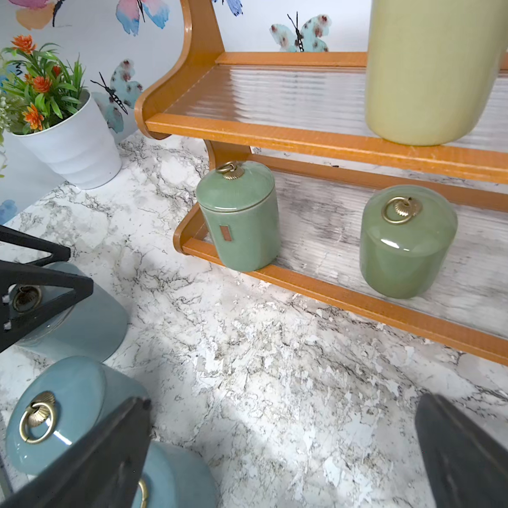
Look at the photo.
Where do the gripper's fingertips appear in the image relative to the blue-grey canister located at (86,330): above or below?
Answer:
In the image, the gripper's fingertips are below the blue-grey canister located at (86,330).
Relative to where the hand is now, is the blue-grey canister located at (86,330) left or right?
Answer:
The answer is left.
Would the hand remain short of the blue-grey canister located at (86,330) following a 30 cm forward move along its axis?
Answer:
nope
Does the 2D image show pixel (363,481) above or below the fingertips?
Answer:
Pixel (363,481) appears below the fingertips in the 2D image.
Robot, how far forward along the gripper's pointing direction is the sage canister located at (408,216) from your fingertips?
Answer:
Looks like 15.1 cm.
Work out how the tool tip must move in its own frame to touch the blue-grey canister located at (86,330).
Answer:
Move the gripper 18.1 cm left, 9.4 cm down and 14.5 cm forward.
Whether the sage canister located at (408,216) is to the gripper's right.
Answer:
yep
